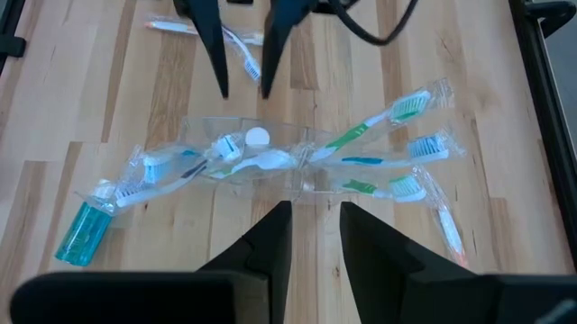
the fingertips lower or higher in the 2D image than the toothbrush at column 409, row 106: Lower.
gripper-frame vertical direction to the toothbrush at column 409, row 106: Up.
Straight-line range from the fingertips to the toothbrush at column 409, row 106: 0.132 meters.
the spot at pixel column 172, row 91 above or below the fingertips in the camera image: Above.
